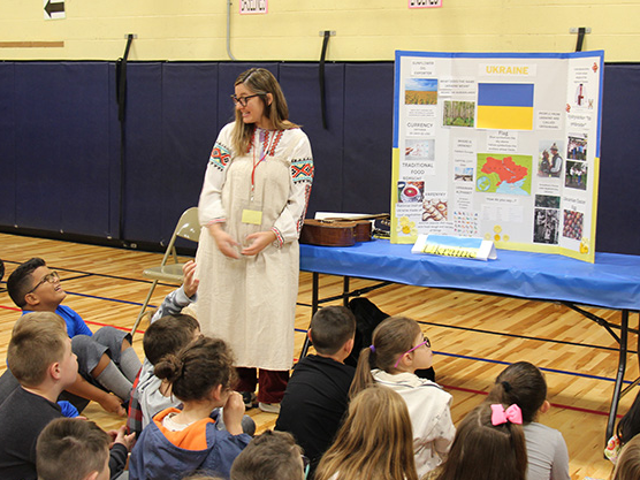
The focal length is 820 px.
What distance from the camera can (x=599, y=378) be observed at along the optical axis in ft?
15.2

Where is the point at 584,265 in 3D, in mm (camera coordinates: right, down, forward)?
(1201, 115, 3672)

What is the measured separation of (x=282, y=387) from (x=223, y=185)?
41.3 inches

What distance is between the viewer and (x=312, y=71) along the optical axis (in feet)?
24.6

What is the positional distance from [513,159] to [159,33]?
552 centimetres

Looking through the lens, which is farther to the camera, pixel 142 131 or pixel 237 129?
pixel 142 131

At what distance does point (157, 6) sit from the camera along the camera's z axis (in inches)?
334

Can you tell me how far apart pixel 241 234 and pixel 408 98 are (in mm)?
1098

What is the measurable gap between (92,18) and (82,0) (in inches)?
9.8

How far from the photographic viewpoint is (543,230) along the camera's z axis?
3969 mm

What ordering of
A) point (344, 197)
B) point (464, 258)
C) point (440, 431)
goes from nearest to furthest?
point (440, 431), point (464, 258), point (344, 197)

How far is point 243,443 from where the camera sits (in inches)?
95.2

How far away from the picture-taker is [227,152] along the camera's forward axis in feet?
13.2

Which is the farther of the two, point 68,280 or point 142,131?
point 142,131

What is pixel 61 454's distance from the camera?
2.03m

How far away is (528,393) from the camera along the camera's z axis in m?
2.48

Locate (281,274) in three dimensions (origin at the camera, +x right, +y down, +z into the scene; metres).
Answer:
(-0.19, 0.17, 3.96)

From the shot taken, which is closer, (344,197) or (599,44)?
(599,44)

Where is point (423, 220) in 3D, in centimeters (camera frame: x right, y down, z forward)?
(53, -10, 418)

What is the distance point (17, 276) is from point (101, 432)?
1.77 m

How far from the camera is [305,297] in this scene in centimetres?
669

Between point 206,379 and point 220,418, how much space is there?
16.7 inches

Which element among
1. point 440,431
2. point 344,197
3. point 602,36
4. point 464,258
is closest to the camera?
point 440,431
